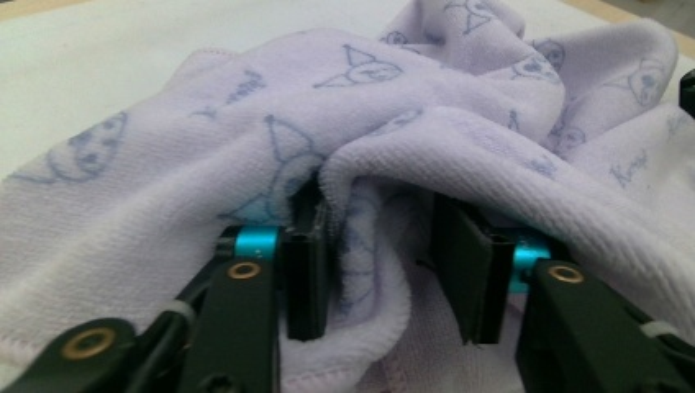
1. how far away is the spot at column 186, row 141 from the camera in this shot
3 inches
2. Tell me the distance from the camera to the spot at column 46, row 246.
3 inches
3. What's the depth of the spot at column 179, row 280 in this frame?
3 inches
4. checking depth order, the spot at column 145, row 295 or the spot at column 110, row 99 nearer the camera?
The spot at column 145, row 295
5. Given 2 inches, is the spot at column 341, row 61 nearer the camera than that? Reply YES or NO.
NO
